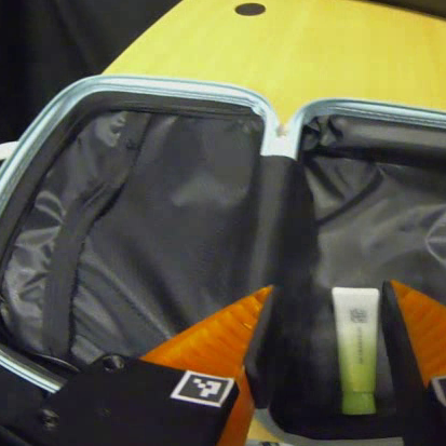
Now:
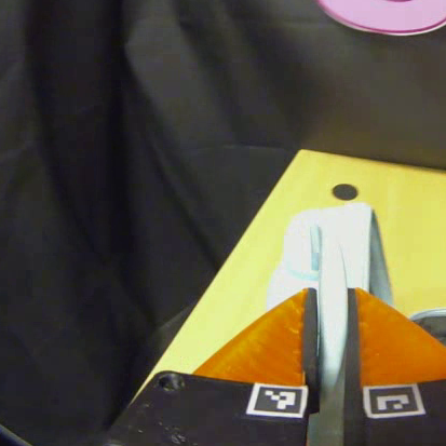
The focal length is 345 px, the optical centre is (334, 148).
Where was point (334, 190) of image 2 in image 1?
[237, 8]
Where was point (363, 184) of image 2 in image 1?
[272, 3]
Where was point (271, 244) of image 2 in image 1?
[160, 63]
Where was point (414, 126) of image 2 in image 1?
out of view
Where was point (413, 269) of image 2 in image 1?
[320, 84]
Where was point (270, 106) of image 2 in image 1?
out of view
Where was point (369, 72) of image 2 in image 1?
out of view
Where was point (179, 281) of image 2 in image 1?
hidden
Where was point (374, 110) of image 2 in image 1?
out of view
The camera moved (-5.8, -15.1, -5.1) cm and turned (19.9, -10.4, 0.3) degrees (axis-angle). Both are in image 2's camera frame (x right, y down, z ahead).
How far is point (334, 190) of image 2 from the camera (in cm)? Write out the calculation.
Same point in image 1: (237, 8)
Lens distortion: too large to triangulate
Depth ~ 67.5 cm
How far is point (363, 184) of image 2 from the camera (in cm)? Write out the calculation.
Same point in image 1: (272, 3)
Lens distortion: too large to triangulate
Depth ~ 69.6 cm
